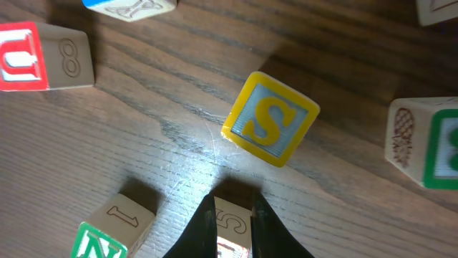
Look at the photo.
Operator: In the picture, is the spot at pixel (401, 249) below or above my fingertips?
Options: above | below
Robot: below
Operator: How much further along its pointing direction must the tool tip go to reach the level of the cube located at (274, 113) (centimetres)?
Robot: 1.3 centimetres
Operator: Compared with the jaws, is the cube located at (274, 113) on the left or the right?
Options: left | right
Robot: right
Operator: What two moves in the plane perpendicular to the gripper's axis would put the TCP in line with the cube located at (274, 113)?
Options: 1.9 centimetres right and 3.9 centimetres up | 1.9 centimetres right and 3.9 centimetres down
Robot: 1.9 centimetres right and 3.9 centimetres up
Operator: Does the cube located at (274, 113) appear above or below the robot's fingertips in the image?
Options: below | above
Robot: above
